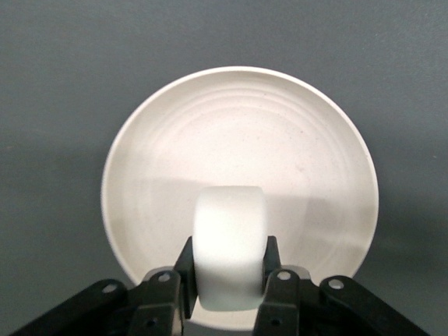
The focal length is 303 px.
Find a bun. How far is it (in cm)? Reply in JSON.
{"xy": [230, 246], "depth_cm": 14.2}
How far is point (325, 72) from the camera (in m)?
0.220
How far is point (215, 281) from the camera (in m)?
0.143
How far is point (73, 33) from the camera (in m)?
0.221
